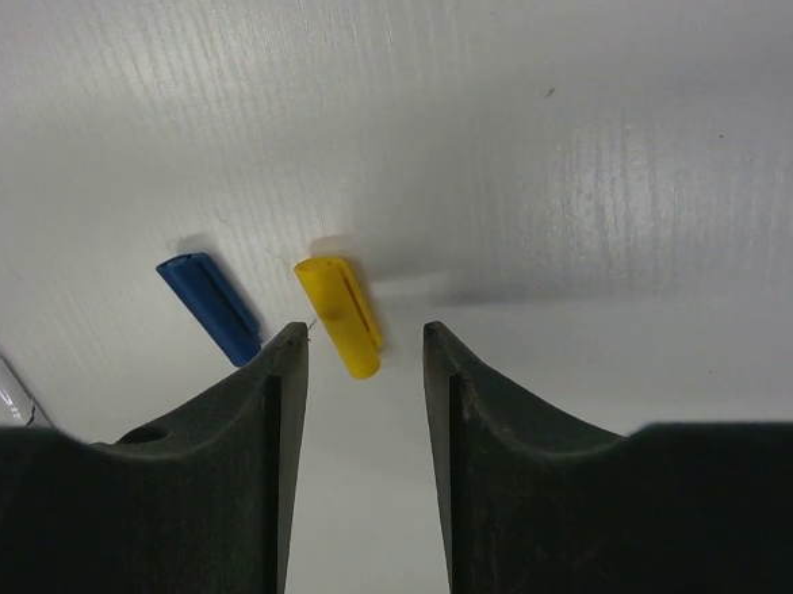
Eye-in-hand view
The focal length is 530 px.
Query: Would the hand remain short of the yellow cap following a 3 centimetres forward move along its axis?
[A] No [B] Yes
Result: A
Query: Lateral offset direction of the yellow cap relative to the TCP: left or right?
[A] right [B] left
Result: B
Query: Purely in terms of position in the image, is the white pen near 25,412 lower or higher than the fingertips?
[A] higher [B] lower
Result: B
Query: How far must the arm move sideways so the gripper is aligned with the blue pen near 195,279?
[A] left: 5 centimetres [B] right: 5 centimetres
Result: A
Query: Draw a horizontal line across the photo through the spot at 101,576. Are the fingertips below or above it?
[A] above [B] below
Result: A
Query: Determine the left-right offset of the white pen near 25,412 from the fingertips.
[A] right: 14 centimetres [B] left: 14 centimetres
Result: B
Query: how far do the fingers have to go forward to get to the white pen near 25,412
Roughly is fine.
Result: 1 centimetre
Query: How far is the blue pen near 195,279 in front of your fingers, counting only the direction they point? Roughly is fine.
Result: 2 centimetres
